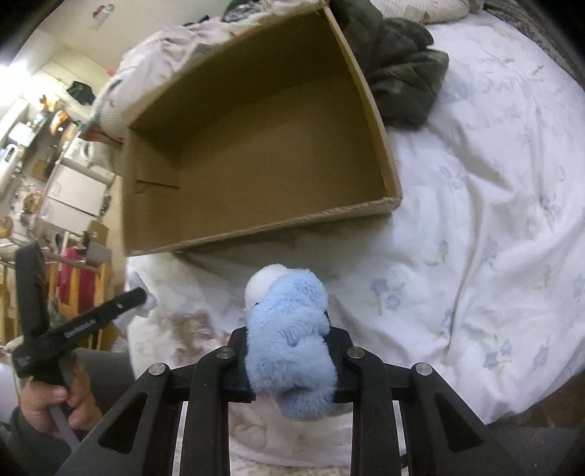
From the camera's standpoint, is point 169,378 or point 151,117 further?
point 151,117

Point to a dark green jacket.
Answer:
[402, 73]

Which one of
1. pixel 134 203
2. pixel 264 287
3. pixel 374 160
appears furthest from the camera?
pixel 134 203

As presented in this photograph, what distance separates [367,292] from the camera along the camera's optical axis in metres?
0.182

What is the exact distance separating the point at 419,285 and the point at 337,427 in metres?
0.144

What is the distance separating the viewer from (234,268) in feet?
0.789

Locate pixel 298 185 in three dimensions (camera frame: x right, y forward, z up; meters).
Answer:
(0.008, 0.226, 0.071)

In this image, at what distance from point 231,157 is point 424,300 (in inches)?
10.38

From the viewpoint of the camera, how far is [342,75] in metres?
0.192

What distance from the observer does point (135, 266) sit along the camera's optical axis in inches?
13.65

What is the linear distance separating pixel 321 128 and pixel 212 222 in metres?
0.174

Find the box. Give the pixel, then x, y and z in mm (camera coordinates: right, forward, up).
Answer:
[256,165], at (-40, 245, 103)

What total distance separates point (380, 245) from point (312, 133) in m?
0.136

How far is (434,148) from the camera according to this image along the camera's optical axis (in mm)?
183

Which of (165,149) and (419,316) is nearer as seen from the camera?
(419,316)

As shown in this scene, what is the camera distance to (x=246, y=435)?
0.603ft

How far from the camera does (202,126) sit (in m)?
0.273

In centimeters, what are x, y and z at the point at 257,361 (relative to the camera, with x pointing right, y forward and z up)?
(-1.1, 7.2, -3.7)

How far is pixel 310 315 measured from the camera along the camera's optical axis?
0.280 feet

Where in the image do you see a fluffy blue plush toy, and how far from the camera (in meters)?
(296, 359), 0.070 meters
